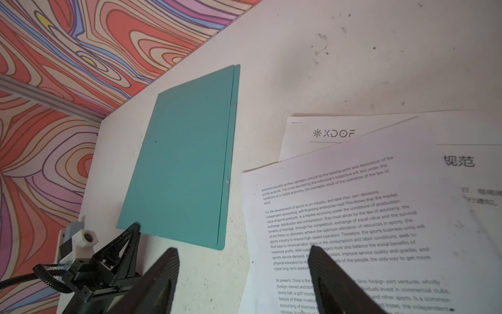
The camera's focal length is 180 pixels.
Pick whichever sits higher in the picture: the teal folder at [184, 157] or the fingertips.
the teal folder at [184, 157]
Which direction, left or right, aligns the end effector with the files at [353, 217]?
right
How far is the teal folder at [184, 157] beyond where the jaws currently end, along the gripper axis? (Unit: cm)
25.9
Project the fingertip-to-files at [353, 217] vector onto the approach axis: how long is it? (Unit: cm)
7.3
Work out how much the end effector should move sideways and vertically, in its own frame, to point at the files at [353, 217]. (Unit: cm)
11.8 right, 4.6 down
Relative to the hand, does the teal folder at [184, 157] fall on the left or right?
left
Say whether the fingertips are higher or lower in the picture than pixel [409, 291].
higher
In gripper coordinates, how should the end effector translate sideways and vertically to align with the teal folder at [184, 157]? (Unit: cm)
11.1 left, 7.6 down
